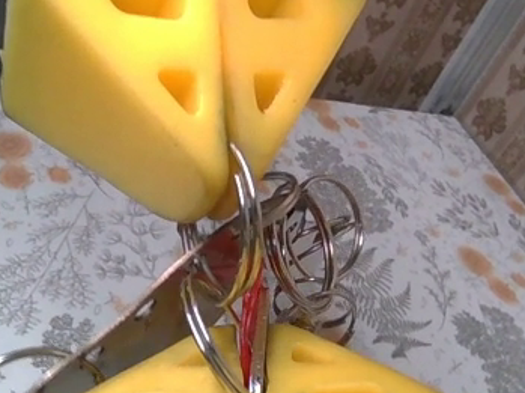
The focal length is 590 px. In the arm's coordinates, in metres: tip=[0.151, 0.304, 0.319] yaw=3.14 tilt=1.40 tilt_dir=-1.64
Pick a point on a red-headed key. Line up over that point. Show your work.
Red-headed key: at (251, 303)
Where the gripper would land: below the image
Error right in the image ≈ -0.007 m
Error up in the image ≈ -0.004 m
Image right, in the arm's axes = (cos(yaw), sin(yaw)) = (cos(3.14), sin(3.14)) = (-1.000, 0.002)
Image up, in the arm's axes = (-sin(yaw), cos(yaw)) = (-0.002, -1.000)
Move = error right × image right + error up × image up = -0.007 × (-1.000, 0.002) + (-0.004) × (-0.002, -1.000) = (0.007, 0.004) m
Goal = tip + move = (0.151, 0.304) + (0.007, 0.004) = (0.158, 0.308) m
Length of the move = √(0.007² + 0.004²) = 0.008 m
Lined up before the move (within 0.02 m)? 0.008 < 0.02, so yes
